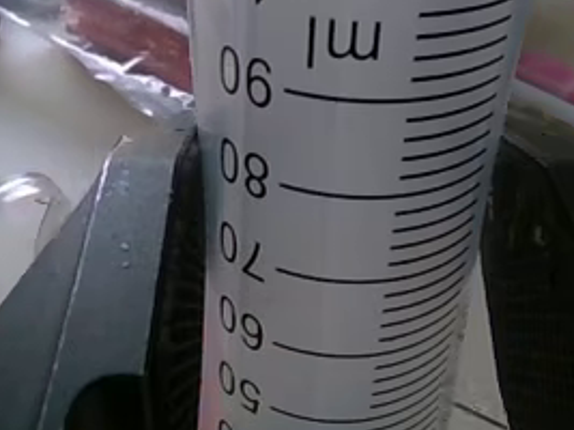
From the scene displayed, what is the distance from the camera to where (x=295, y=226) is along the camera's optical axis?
8.3 cm

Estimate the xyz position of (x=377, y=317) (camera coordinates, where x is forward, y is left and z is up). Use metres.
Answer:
(0.089, -0.009, -0.010)

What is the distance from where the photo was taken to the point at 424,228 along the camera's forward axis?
84 mm

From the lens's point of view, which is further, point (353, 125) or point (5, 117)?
point (5, 117)

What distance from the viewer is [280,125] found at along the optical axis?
0.077 metres

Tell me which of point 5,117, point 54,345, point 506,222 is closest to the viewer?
point 54,345

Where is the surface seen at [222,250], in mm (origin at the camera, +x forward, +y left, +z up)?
(89, 7, -4)

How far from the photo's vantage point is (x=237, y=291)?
90mm

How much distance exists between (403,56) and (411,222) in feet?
0.058

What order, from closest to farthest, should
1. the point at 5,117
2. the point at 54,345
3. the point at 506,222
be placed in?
the point at 54,345, the point at 506,222, the point at 5,117

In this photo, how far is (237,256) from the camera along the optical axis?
0.289ft

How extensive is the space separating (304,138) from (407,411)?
38mm

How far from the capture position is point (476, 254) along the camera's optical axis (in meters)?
0.094

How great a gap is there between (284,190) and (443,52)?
20 millimetres

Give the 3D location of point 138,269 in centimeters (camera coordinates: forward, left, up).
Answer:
(6.8, 1.2, -0.4)

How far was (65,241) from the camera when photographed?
0.234 ft

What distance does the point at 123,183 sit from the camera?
0.257 ft

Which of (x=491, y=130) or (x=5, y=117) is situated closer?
(x=491, y=130)

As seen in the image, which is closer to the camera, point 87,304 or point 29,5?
point 87,304

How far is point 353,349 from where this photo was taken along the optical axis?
3.58 inches

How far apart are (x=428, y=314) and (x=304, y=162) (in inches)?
0.95

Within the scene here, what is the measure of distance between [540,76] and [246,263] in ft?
1.462
